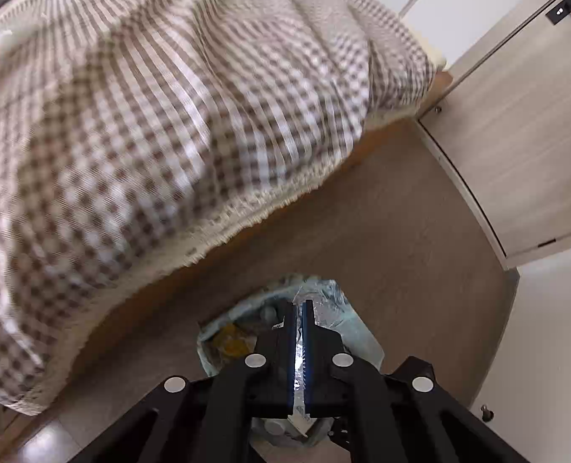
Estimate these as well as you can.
What is the direct line distance between the spot at (375, 240) and the spot at (106, 92)? Give it in inches. A rough figure will do. Spell it out. -> Thirty inches
Work out how much farther the spot at (428, 187) lies from the camera than the spot at (218, 74) does. Give it in inches. A rough figure will do. Spell it out. -> Thirty-one inches
please estimate depth for the spot at (450, 244)
Give it in inches. A rough figure will do. Spell it out. -> Thirty-four inches
Which object, the spot at (106, 92) or the spot at (160, 434), has more distance to the camera? -> The spot at (106, 92)
Checking: how far is the spot at (301, 61) from my camera right now? Give it in inches. A rough figure will do. Spell it out. -> Eight inches
What is the distance between the camera and the spot at (375, 240)? Give it in inches. A rough figure will do. Spell it out. -> Thirty inches
